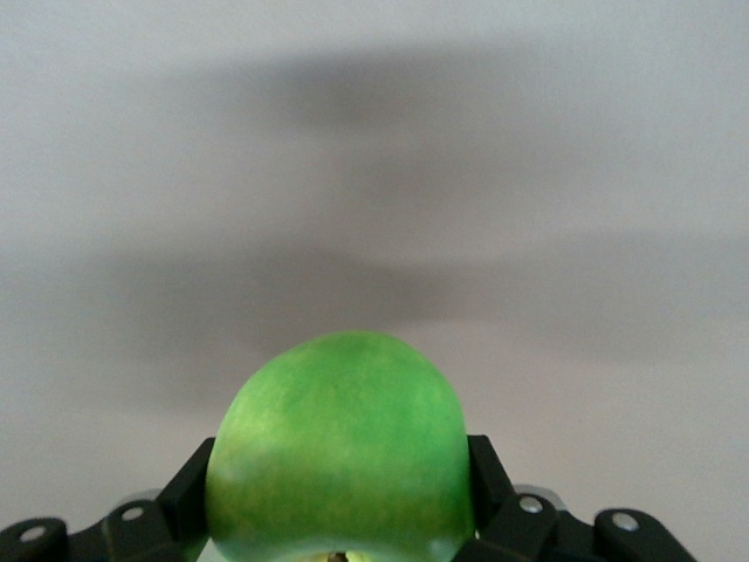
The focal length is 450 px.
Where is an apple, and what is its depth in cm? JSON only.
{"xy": [339, 463], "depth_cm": 11.4}
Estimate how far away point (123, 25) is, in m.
0.208
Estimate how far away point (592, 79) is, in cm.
19.1
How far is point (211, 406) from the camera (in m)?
0.347
